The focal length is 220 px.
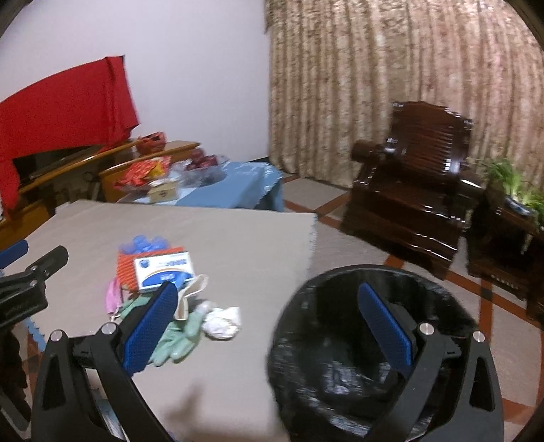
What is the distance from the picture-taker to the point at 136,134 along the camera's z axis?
1.501m

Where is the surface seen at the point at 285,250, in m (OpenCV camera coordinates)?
(0.031, 0.069, 0.506)

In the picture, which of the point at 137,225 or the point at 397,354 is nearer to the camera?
the point at 397,354

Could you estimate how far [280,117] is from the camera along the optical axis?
242.6cm

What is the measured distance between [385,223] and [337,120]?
132.3cm

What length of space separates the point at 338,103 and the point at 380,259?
1581 mm

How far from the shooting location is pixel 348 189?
2184mm

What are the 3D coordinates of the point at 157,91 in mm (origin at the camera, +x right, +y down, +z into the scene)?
(-1000, -1141, 1475)

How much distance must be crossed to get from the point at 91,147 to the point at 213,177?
3.538ft

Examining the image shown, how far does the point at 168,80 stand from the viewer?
1502 mm

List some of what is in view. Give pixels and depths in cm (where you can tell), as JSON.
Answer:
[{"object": "blue cloth", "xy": [231, 188], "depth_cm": 86.2}, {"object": "green potted plant", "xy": [516, 186]}, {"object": "crumpled white tissue", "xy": [222, 320], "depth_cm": 28.8}, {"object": "carved dark wooden armchair", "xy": [413, 178], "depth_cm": 141.1}, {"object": "round bin", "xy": [374, 345]}]

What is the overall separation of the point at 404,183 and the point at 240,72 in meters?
2.006

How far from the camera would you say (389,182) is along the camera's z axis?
1.361 metres

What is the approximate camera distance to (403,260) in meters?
1.157

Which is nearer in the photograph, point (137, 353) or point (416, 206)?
point (137, 353)

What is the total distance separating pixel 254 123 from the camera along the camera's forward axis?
2417 millimetres

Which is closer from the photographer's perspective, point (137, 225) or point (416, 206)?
point (137, 225)

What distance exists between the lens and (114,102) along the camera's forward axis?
101.2 cm
